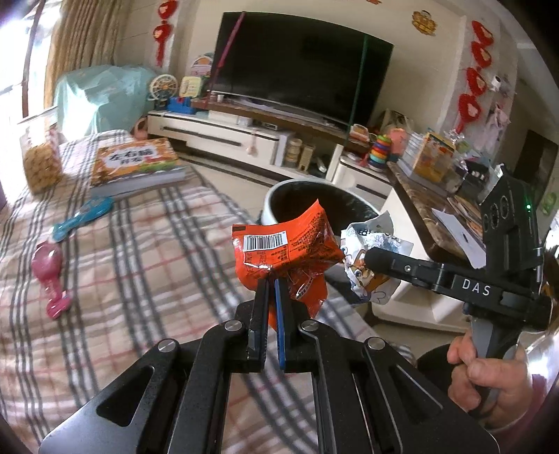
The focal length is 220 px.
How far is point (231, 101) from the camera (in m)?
1.35
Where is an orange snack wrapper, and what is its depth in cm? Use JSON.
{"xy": [285, 246], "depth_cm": 12.7}
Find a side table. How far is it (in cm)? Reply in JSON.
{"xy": [424, 216], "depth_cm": 54.8}
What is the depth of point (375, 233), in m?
0.18
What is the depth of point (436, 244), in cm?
45.7
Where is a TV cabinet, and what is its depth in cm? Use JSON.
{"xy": [245, 140], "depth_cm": 134.0}
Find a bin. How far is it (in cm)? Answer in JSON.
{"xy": [271, 203], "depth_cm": 29.4}
